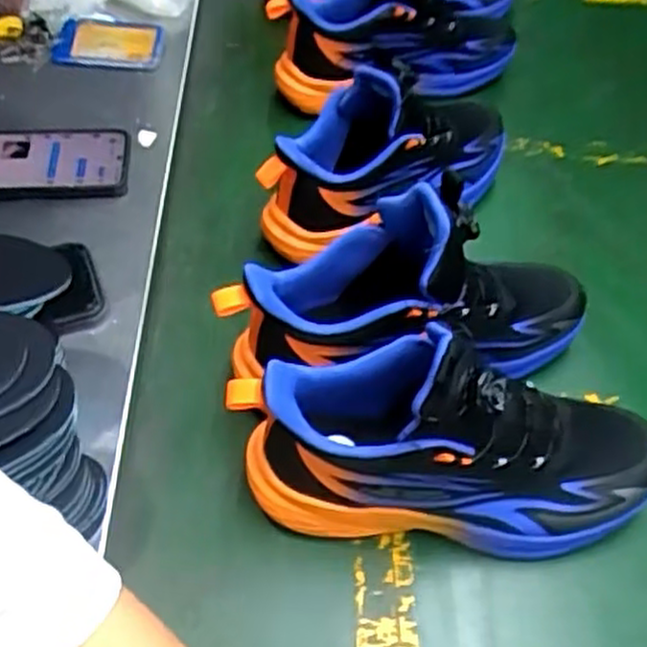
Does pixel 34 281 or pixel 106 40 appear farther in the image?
pixel 106 40

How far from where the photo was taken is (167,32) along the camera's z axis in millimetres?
839

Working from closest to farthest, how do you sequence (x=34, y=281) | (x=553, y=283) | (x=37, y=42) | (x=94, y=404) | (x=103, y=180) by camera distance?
(x=34, y=281)
(x=94, y=404)
(x=553, y=283)
(x=103, y=180)
(x=37, y=42)

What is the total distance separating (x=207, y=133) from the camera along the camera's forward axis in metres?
0.779

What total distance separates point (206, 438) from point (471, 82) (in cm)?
51.2

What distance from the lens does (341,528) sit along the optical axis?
498 mm

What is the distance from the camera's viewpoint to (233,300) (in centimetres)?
48.9

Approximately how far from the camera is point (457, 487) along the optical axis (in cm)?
46.8

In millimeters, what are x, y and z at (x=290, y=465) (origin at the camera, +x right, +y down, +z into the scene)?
(-20, 87, 470)

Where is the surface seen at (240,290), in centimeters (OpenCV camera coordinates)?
(-5.3, -2.1, 48.9)

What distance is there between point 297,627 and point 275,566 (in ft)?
0.131

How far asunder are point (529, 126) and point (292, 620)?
619mm

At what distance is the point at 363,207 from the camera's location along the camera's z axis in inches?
24.91

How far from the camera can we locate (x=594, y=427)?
0.507 meters

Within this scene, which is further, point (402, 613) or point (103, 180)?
point (103, 180)

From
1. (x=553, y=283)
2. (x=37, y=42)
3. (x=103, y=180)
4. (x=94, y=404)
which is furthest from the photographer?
(x=37, y=42)

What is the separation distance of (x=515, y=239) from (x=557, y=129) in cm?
24.9

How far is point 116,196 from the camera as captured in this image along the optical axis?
681mm

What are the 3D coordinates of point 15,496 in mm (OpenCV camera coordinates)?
(-102, 57, 251)

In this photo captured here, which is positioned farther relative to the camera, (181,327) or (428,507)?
(181,327)

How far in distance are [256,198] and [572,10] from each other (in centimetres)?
55.9

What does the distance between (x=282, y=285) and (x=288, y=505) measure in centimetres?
15.1

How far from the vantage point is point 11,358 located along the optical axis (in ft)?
1.459
